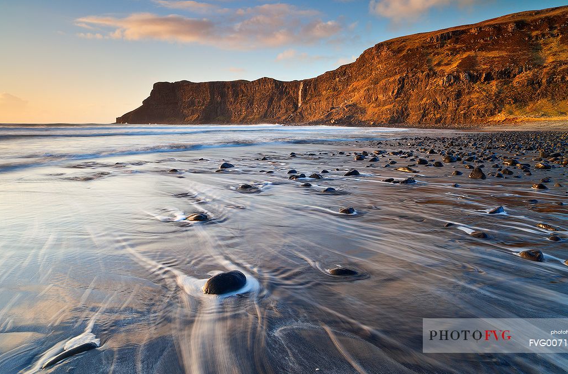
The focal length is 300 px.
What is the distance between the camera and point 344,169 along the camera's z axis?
23.4 ft

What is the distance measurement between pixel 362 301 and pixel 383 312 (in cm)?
13

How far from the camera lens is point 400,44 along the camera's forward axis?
69.8 meters

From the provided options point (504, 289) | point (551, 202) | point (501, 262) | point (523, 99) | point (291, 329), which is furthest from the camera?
point (523, 99)

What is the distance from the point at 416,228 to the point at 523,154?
9.02m

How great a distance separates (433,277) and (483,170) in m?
5.63

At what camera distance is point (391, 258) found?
88.4 inches

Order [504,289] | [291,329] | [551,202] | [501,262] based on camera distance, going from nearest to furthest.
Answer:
1. [291,329]
2. [504,289]
3. [501,262]
4. [551,202]

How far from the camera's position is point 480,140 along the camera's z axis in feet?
53.5

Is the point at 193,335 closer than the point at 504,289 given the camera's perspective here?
Yes

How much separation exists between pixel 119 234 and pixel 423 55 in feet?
234

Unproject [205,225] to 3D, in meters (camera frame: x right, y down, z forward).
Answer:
(-0.80, 0.39, 3.04)

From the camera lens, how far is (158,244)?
2.49 metres

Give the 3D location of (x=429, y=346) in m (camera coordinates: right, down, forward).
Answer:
(0.63, 0.69, 1.30)

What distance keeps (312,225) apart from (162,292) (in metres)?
1.66

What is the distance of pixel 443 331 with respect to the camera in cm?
141

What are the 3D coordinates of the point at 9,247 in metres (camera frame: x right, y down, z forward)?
(-2.20, 0.49, 2.43)

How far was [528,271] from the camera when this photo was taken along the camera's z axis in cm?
197

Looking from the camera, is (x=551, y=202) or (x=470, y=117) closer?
(x=551, y=202)

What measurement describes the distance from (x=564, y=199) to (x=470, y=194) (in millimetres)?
1053

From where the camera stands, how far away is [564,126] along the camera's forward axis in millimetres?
28305

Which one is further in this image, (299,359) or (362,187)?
(362,187)

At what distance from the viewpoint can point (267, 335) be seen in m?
1.36
